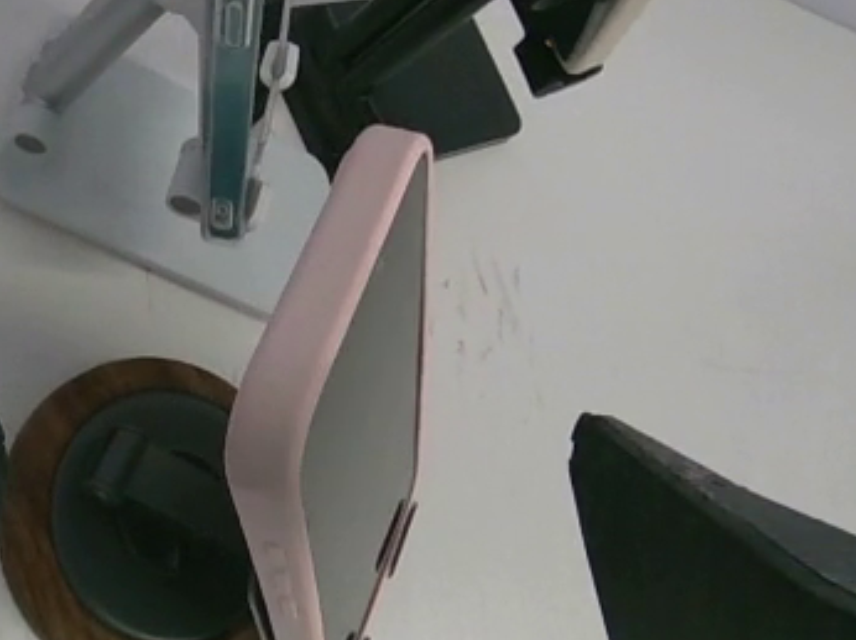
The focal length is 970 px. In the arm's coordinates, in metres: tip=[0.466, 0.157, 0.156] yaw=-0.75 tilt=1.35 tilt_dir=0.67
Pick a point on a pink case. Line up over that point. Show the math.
Pink case: at (285, 374)
Where the gripper would land: (284, 438)
Error right in the image ≈ -0.005 m
Error up in the image ≈ 0.008 m
Image right, in the arm's axes = (cos(yaw), sin(yaw)) = (cos(-0.75), sin(-0.75)) = (0.732, -0.682)
Image up, in the arm's axes = (-sin(yaw), cos(yaw)) = (0.682, 0.732)
Move = error right × image right + error up × image up = -0.005 × (0.732, -0.682) + 0.008 × (0.682, 0.732) = (0.002, 0.009) m
New position = tip + move = (0.466, 0.157) + (0.002, 0.009) = (0.468, 0.166) m
Length of the move = √(0.002² + 0.009²) = 0.009 m
Lined up already (within 0.02 m)? 0.009 < 0.02, so yes
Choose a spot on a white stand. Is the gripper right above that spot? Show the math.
White stand: at (100, 132)
Where the gripper would land: (284, 438)
Error right in the image ≈ 0.011 m (measured parallel to the ground, though from here the point appears left of the landing spot)
Error up in the image ≈ 0.135 m
Image right, in the arm's axes = (cos(yaw), sin(yaw)) = (cos(-0.75), sin(-0.75)) = (0.732, -0.682)
Image up, in the arm's axes = (-sin(yaw), cos(yaw)) = (0.682, 0.732)
Move = error right × image right + error up × image up = 0.011 × (0.732, -0.682) + 0.135 × (0.682, 0.732) = (0.100, 0.091) m
New position = tip + move = (0.466, 0.157) + (0.100, 0.091) = (0.566, 0.248) m
Length of the move = √(0.100² + 0.091²) = 0.135 m
Lined up (within 0.02 m)? 0.135 ≥ 0.02, so no
